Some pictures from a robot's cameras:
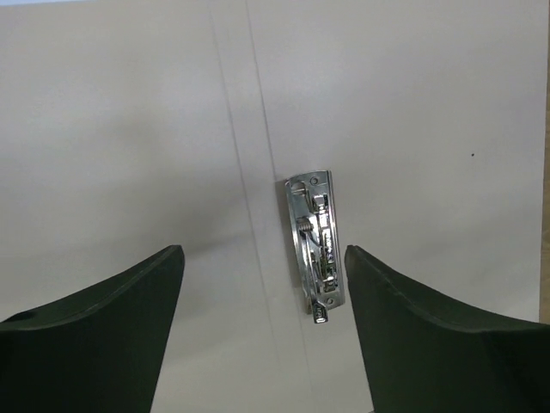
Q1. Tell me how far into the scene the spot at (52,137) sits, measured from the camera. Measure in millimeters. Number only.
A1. 169

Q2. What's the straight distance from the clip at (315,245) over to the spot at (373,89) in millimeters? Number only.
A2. 109

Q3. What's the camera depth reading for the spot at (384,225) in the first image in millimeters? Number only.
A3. 244

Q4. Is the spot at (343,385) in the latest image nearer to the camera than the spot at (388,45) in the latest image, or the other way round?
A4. spot at (388,45) in the latest image

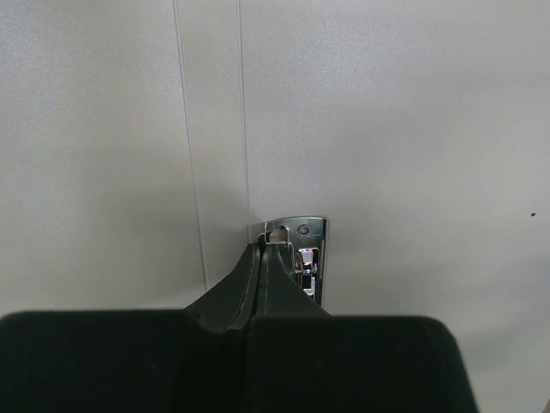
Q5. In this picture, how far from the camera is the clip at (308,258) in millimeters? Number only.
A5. 152

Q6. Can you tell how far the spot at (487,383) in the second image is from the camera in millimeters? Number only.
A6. 241

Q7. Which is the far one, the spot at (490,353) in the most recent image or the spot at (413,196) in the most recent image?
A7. spot at (490,353) in the most recent image

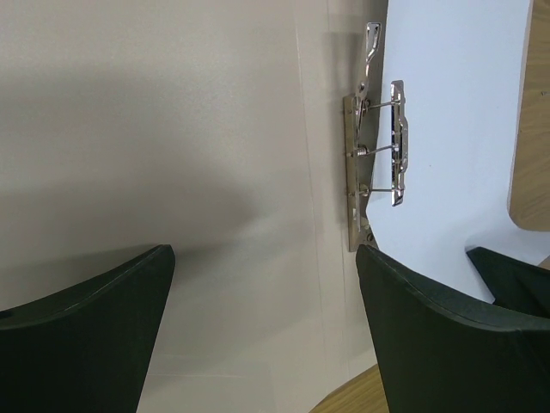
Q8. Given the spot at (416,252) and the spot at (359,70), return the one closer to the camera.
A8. spot at (359,70)

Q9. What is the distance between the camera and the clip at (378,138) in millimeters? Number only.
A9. 208

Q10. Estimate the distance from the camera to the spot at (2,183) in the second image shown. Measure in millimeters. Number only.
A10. 117

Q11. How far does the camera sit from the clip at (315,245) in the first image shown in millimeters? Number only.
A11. 223

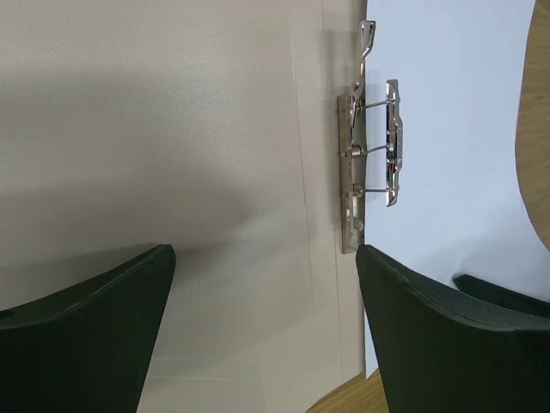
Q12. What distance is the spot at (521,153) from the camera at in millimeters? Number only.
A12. 334

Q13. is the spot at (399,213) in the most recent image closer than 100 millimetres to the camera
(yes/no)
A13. No.

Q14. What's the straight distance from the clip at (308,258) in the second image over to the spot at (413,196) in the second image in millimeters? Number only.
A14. 59

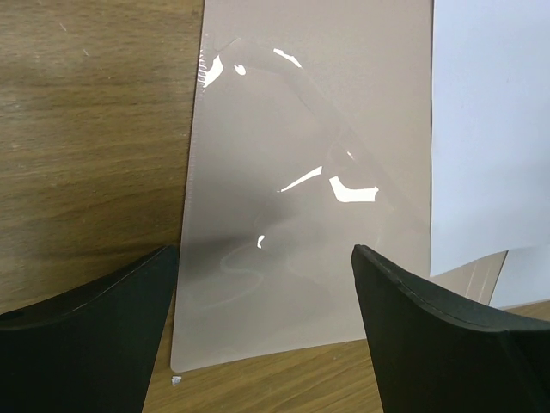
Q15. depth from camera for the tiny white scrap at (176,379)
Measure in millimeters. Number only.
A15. 173

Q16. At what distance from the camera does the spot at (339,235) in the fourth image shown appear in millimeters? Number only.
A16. 211

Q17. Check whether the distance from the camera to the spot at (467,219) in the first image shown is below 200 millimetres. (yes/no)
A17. No.

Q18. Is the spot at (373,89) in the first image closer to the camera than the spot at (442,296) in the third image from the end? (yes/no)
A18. No.

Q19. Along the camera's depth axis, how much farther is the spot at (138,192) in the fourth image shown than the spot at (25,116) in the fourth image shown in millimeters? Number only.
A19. 26

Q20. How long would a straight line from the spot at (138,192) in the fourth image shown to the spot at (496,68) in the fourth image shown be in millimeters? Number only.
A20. 297

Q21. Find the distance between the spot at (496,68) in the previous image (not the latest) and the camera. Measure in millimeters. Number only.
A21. 276

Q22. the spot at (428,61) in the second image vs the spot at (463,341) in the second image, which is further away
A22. spot at (463,341) in the second image

